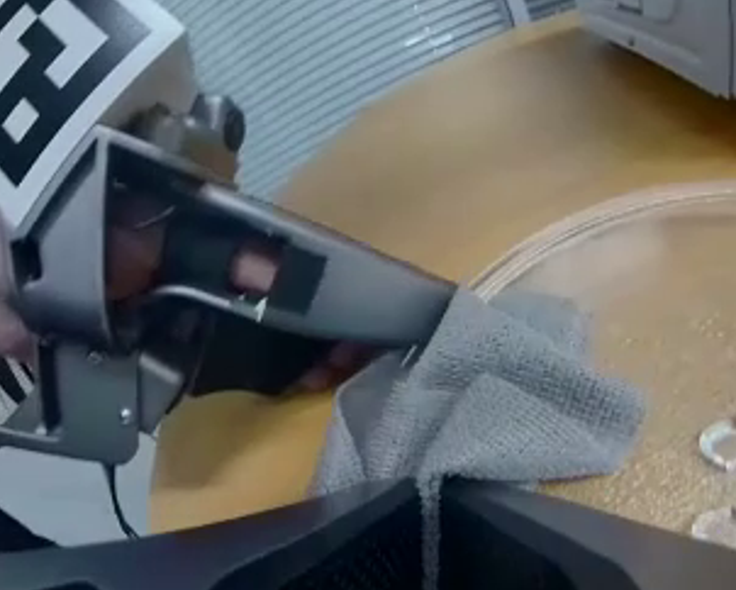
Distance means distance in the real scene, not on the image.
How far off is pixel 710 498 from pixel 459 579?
74 millimetres

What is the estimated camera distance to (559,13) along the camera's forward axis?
1.571ft

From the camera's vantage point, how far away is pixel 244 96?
0.681m

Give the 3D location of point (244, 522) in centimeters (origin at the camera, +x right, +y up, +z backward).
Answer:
(-3.0, -5.2, -7.7)

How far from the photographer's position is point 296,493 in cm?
14.4

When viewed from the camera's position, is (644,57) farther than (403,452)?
Yes

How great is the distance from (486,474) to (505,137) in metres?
0.249

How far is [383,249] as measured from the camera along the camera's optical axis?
23.6 cm

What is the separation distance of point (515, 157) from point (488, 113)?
0.330 ft

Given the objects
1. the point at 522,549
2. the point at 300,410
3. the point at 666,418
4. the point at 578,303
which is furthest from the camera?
the point at 300,410

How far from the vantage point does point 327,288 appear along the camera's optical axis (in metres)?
0.111

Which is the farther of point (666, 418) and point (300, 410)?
point (300, 410)

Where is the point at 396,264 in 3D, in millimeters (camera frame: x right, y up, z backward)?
(9, 10, -118)

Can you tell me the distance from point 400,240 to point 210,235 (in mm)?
147

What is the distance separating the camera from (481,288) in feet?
0.518

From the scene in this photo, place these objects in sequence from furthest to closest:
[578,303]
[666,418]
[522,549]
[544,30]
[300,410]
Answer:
[544,30], [300,410], [578,303], [666,418], [522,549]

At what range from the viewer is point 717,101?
163mm

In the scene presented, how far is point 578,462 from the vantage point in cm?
9.9

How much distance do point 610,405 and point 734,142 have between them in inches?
7.09

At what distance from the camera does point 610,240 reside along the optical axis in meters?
0.142

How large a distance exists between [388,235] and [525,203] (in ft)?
0.299

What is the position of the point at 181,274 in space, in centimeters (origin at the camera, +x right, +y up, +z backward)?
(-5.5, 0.6, -10.6)

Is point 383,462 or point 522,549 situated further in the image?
point 383,462
